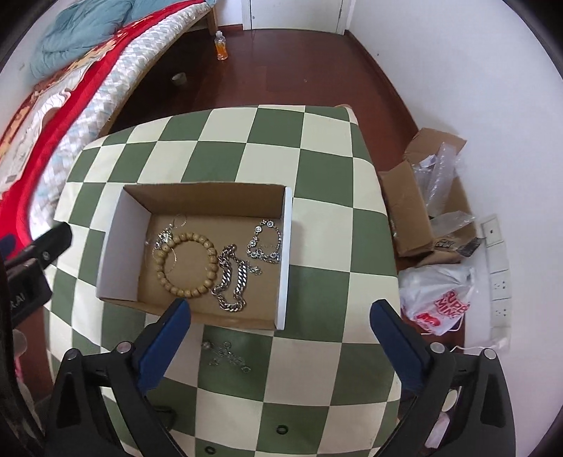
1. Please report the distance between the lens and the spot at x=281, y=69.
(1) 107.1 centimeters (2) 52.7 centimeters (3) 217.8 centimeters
1
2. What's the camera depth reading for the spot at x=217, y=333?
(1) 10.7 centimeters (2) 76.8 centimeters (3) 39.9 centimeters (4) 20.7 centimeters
4
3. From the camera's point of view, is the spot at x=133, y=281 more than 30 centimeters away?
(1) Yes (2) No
2
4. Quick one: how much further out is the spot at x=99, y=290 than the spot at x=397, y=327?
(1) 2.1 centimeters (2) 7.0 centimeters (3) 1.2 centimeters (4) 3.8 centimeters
2
